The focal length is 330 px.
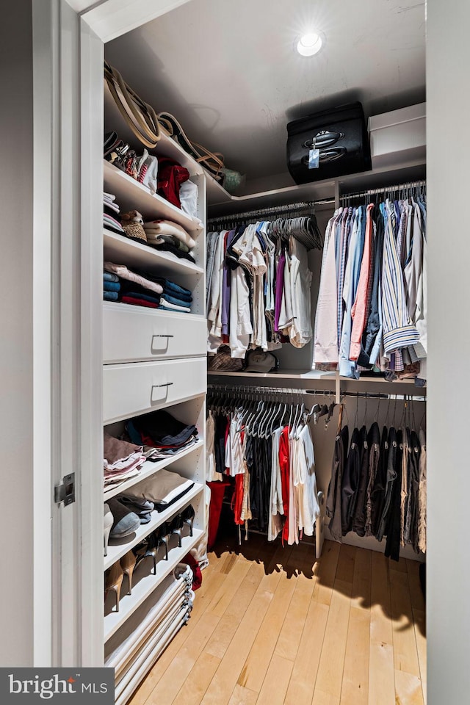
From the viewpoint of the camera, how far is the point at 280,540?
2074mm

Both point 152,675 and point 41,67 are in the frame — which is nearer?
point 41,67

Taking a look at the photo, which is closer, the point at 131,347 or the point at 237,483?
the point at 131,347

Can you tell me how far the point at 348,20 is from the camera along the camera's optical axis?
3.69 ft

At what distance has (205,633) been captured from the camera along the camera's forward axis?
1.41 metres

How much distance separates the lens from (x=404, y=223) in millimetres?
1479

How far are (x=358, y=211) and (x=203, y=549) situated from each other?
192 cm

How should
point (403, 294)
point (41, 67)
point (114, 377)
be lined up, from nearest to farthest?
1. point (41, 67)
2. point (114, 377)
3. point (403, 294)

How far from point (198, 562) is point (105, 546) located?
30.2 inches

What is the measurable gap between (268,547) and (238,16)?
8.27 ft

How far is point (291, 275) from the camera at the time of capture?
174 centimetres

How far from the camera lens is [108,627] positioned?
1074 mm

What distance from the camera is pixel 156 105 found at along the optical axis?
5.08 ft

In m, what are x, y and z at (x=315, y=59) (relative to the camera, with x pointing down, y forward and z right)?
(-1.15, 1.28, 0.31)

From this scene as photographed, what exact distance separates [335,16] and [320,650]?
2357 millimetres

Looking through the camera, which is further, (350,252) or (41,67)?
(350,252)

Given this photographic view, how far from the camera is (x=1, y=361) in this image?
2.51 ft

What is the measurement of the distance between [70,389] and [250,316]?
1.20 meters

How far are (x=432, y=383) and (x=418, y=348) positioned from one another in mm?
1171

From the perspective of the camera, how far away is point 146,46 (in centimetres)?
123

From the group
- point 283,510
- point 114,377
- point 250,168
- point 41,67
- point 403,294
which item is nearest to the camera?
point 41,67

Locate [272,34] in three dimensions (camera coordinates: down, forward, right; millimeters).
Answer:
(-1136, 1173, 135)

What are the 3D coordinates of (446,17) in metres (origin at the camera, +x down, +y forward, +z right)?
(-0.32, 0.32, 0.20)
